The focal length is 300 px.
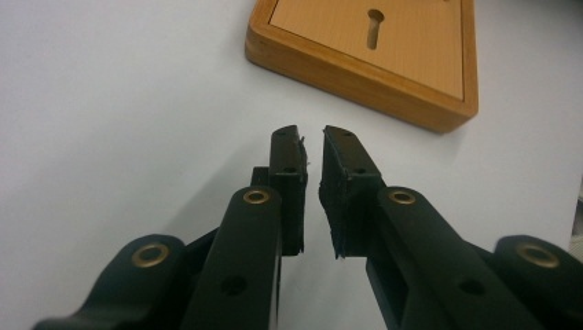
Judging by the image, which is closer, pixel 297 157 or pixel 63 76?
pixel 297 157

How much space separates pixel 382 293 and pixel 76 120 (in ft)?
0.49

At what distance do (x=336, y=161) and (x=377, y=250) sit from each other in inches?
1.10

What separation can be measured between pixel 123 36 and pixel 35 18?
0.04 metres

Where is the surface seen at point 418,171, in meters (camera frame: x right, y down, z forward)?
(0.074, 0.003, 0.174)

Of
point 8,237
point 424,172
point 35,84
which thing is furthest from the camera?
point 424,172

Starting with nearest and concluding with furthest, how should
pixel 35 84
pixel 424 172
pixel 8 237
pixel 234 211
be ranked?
1. pixel 234 211
2. pixel 8 237
3. pixel 35 84
4. pixel 424 172

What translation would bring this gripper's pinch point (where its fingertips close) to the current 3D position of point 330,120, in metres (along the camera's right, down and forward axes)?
(0.013, -0.028, 0.063)

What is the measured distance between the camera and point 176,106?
0.15 m

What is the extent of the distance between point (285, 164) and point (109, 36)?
14.0 centimetres

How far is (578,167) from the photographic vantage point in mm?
206

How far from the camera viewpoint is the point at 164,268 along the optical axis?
56 mm

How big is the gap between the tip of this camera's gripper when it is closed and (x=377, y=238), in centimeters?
3.8

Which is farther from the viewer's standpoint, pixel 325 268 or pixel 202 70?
pixel 202 70

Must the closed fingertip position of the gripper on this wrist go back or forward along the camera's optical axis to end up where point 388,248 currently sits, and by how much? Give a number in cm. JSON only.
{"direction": "back", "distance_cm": 4.3}

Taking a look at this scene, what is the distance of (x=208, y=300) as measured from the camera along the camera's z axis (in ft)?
0.16

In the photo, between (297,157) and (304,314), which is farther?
(304,314)

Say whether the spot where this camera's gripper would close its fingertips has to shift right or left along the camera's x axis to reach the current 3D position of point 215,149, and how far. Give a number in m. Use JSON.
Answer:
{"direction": "left", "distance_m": 0.048}

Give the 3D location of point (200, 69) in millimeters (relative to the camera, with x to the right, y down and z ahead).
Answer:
(-51, -54, 166)

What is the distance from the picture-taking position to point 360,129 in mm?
177

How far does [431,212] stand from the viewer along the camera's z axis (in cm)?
7.1

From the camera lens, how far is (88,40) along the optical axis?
0.16 metres

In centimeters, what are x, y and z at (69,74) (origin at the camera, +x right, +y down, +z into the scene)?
(-11.0, -4.5, 14.6)

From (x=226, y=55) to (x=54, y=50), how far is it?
85mm

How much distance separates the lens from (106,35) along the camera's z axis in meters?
0.16

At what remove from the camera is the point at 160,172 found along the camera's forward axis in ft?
0.46

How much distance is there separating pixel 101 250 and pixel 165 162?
0.148 feet
